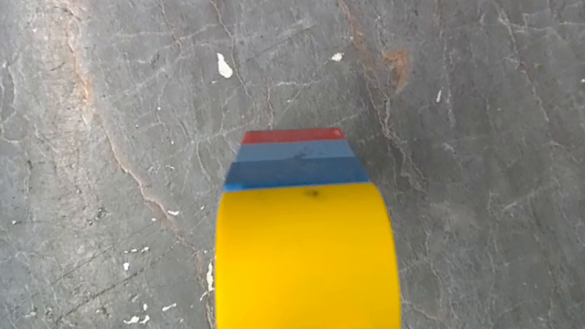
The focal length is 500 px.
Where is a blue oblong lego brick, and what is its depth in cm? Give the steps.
Pixel: (287, 172)
Opposite edges: (225, 176), (363, 167)
Apparent size = sqrt((363 - 225)^2 + (176 - 167)^2) = 138 px
Physical size: about 3.1 cm
Distance = focal length * physical size / apparent size = 500 * 3.1 / 138 = 11.2 cm
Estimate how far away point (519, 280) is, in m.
0.257
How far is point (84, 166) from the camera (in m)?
0.240
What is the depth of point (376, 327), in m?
0.087
